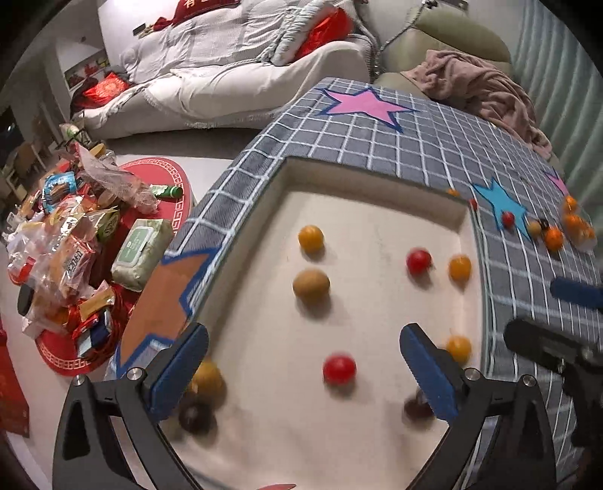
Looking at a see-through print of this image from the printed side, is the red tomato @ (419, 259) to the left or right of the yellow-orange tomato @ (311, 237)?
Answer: right
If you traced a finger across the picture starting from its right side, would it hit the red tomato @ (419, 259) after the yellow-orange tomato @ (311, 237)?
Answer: no
